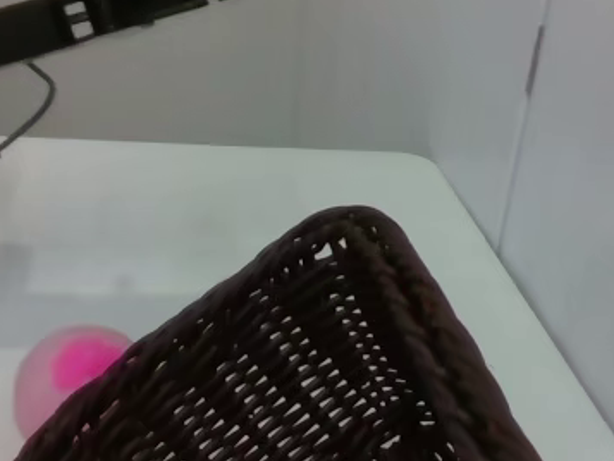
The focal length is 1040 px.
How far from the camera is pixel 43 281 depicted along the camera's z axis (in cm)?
70.0

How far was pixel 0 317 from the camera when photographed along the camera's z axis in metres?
0.656

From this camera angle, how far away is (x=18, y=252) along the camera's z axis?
2.406 ft

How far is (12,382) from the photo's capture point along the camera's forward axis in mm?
594
